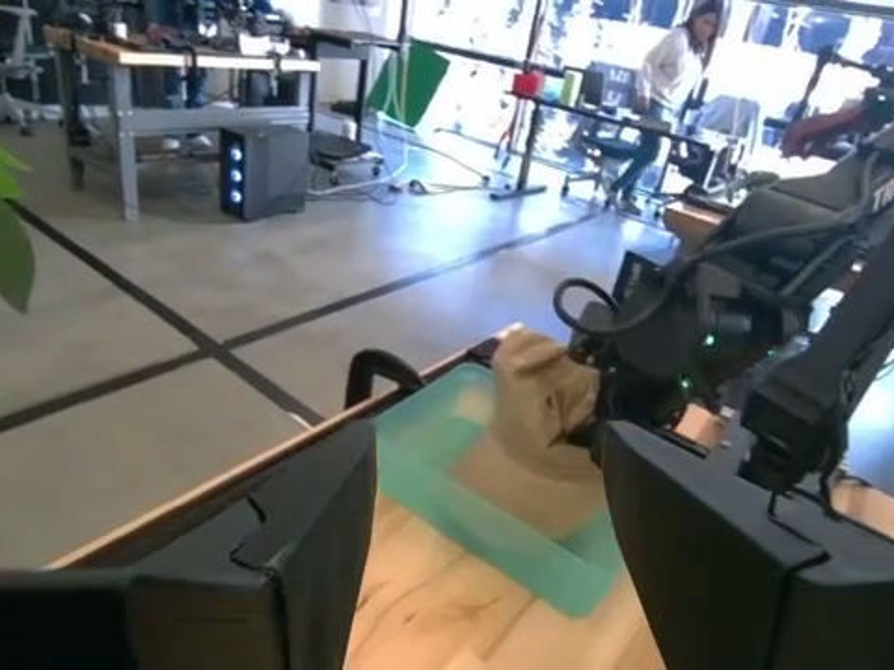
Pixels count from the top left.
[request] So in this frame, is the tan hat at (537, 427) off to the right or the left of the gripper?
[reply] right
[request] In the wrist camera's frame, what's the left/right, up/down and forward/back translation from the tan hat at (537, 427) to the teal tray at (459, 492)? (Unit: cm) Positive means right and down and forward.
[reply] -7.2, +5.1, -3.0
